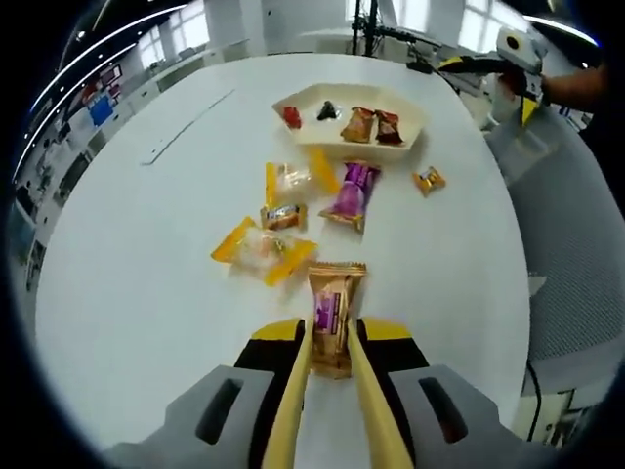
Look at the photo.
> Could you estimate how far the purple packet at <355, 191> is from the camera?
18 centimetres
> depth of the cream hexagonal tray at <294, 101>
27 centimetres
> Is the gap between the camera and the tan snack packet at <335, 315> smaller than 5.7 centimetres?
no
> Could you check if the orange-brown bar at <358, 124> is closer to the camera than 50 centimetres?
yes
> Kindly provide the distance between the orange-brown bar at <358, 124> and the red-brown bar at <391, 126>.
4 centimetres
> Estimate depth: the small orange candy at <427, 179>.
20 centimetres
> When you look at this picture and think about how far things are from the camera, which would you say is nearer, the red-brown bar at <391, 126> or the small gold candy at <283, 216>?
the small gold candy
